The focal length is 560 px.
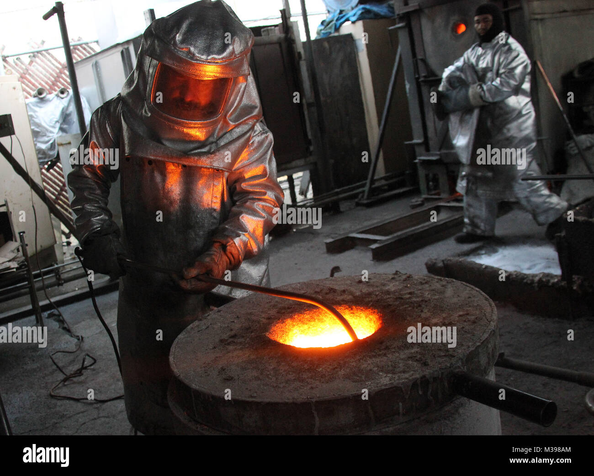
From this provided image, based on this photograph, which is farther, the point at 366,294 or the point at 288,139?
the point at 288,139

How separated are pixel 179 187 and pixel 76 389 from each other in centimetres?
195

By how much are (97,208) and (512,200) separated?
3.85 m

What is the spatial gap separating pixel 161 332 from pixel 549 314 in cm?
238

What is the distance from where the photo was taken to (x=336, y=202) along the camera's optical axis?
723cm

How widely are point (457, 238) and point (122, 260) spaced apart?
145 inches

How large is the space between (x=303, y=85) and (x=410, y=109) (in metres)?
1.36

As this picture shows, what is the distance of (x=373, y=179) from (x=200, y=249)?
17.6 ft

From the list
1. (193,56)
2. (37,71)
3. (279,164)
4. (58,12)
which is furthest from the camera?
(37,71)

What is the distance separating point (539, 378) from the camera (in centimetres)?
277

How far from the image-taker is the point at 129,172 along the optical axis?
7.16 ft

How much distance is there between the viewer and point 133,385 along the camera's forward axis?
2.24 meters

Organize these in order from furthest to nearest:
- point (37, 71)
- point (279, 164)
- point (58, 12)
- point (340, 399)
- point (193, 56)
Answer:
point (37, 71)
point (279, 164)
point (58, 12)
point (193, 56)
point (340, 399)

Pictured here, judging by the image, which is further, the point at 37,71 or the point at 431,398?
the point at 37,71

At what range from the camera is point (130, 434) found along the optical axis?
104 inches

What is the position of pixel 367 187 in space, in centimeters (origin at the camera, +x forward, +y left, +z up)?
(731, -92, 66)

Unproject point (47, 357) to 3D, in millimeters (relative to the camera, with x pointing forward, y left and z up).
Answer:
(4016, 1800, -866)

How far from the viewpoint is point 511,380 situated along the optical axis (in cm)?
279

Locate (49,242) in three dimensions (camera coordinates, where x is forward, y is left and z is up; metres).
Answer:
(6.00, 2.67, -0.05)

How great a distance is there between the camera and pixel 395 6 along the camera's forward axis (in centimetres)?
638

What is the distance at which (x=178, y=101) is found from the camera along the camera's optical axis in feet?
6.70

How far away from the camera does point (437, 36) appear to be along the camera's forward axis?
595 centimetres

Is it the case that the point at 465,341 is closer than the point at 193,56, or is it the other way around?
the point at 465,341
